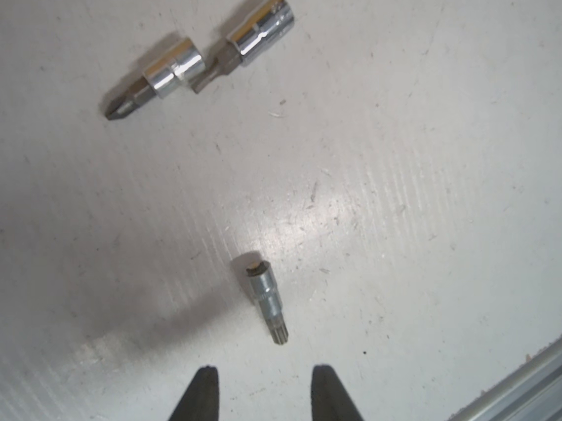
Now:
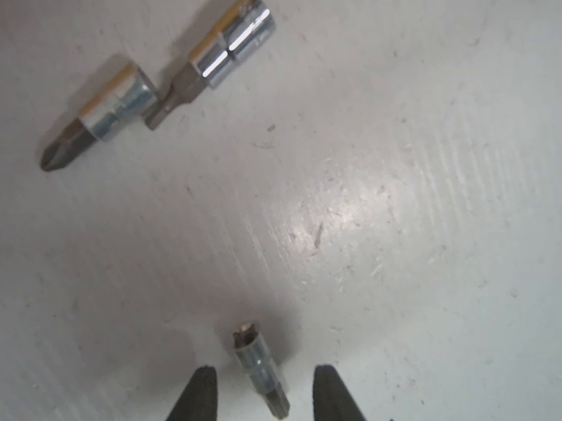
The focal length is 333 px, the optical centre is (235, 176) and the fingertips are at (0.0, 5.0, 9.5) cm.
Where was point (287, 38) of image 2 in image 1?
[297, 35]
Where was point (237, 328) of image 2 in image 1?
[249, 265]
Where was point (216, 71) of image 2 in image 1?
[251, 51]
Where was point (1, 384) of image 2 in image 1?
[42, 313]
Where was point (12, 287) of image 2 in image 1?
[64, 222]
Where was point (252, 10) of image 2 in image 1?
[280, 8]
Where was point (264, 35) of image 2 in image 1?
[286, 28]
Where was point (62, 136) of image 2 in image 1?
[128, 91]
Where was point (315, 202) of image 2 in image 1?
[312, 164]
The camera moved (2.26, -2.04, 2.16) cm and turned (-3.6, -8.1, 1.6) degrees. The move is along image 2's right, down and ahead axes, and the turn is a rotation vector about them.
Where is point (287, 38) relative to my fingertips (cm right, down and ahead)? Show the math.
In image 1: (297, 35)
Lens distortion: small
Without the rotation = (297, 35) rotated by (3.6, 8.1, -1.6) degrees = (345, 1)
Disparity in x = 345 - 287 = 58 px
Pixels from centre = 345 - 235 = 110 px
Depth = (focal length * move right - pixels from centre * move ahead) / disparity = (333 * 2.26 - 110 * 2.16) / 58 = (752.58 - 237.6) / 58 = 514.98 / 58 = 8.9 cm
Right of the camera ≈ 1.4 cm
Down from the camera ≈ -3.5 cm
Offset = (right, down, depth) - fingertips = (1.4, -3.5, 8.9) - (0.0, 5.0, 9.5) = (1.4, -8.5, -0.6) cm
Between the fingers? no
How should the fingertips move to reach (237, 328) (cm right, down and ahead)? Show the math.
In image 1: (249, 265)
Lens distortion: small
Without the rotation = (249, 265) rotated by (3.6, 8.1, -1.6) degrees = (298, 243)
Disparity in y = 243 - 328 = -85 px
Pixels from centre = 243 - 176 = 67 px
Depth = (focal length * move down - pixels from centre * move ahead) / disparity = (333 * (-2.04) - 67 * 2.16) / (-85) = (-679.32 - 144.72) / (-85) = -824.04 / (-85) = 9.7 cm
Right of the camera ≈ 0.0 cm
Down from the camera ≈ 4.1 cm
Offset = (right, down, depth) - fingertips = (0.0, 4.1, 9.7) - (0.0, 5.0, 9.5) = (0.0, -0.9, 0.2) cm
Between the fingers? maybe
